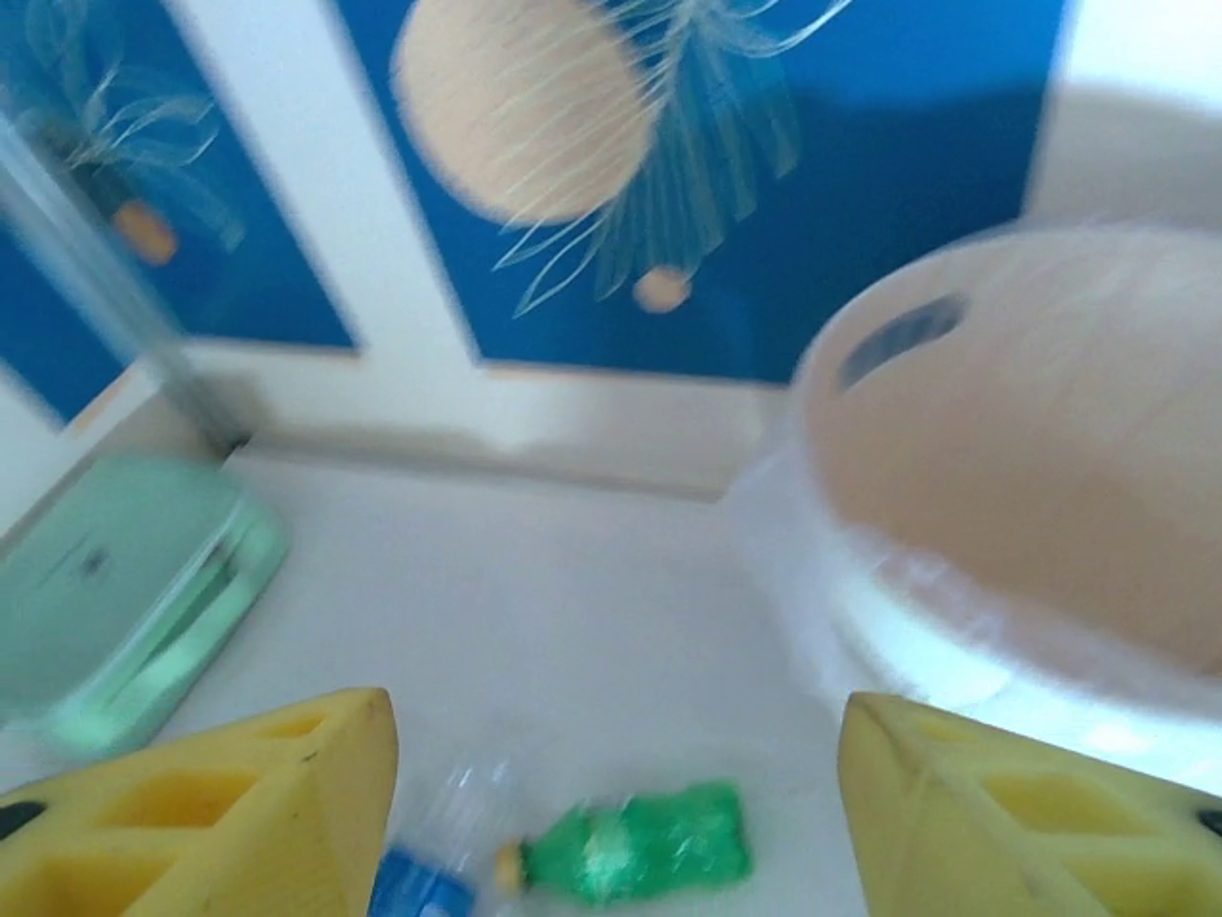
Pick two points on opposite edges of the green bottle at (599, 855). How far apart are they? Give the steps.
Physical span ~ 15.4 cm
Opposite edges: (499, 874), (743, 829)
Span in pixels = sqrt((743 - 499)**2 + (874 - 829)**2) = 248 px
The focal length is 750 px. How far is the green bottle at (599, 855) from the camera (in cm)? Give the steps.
Depth = focal length * physical span / span in pixels = 750 * 15.4 / 248 = 46.6 cm
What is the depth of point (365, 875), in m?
0.09
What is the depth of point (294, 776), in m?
0.07
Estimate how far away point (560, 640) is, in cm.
61.8
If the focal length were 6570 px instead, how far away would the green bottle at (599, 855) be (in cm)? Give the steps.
Depth = focal length * physical span / span in pixels = 6570 * 15.4 / 248 = 408.0 cm
